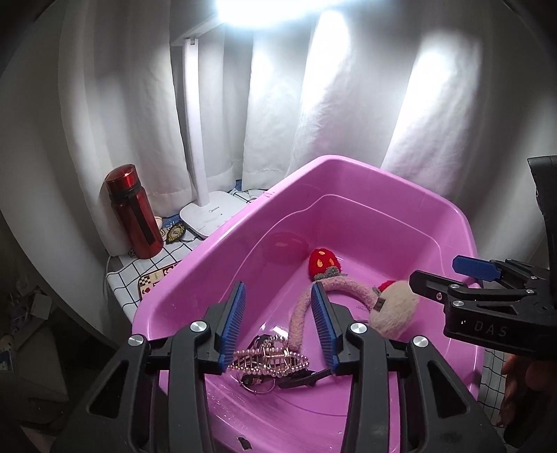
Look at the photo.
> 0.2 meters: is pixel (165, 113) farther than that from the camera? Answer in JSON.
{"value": true}
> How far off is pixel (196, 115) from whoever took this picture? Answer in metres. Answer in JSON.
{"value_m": 0.34}
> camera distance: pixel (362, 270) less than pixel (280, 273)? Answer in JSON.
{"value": false}
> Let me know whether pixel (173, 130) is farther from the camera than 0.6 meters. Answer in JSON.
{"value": false}
